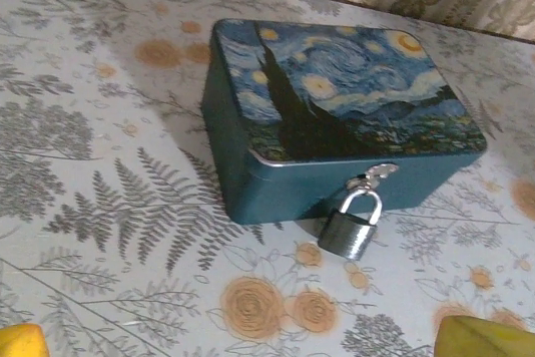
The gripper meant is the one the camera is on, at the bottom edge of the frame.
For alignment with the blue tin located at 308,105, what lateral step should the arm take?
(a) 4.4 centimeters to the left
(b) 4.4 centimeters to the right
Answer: (b)
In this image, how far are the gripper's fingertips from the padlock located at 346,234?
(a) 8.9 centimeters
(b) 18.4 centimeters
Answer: (b)
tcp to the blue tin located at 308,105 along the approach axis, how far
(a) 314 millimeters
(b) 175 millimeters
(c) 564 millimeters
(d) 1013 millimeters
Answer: (b)
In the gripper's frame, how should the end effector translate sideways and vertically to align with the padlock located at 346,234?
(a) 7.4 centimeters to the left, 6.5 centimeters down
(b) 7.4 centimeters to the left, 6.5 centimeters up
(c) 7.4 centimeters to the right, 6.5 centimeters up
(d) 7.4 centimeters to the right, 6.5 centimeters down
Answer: (d)
